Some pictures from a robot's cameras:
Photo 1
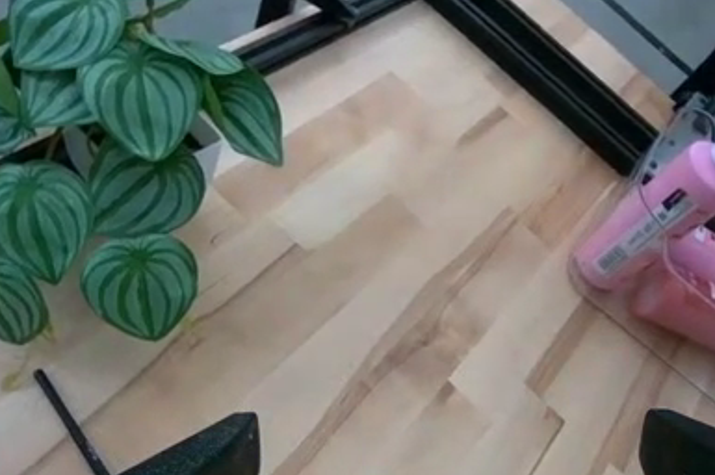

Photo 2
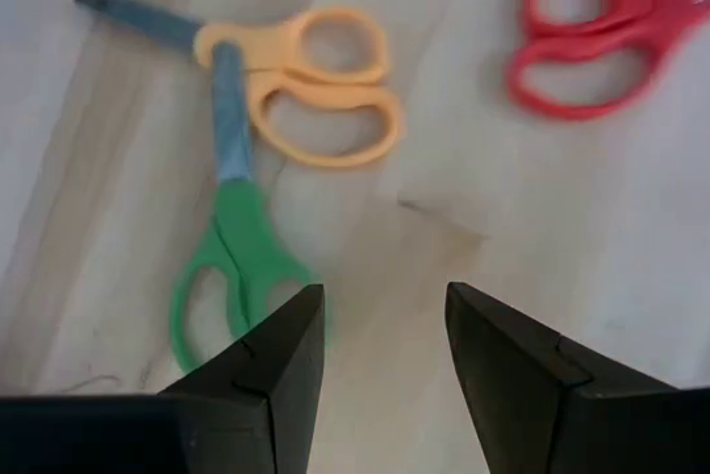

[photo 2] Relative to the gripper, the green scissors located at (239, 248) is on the left.
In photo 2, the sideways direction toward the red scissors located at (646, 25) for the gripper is right.
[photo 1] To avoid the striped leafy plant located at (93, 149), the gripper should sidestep right.
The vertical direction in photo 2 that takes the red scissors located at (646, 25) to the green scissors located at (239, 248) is down.
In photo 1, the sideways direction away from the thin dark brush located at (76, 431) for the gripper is right.
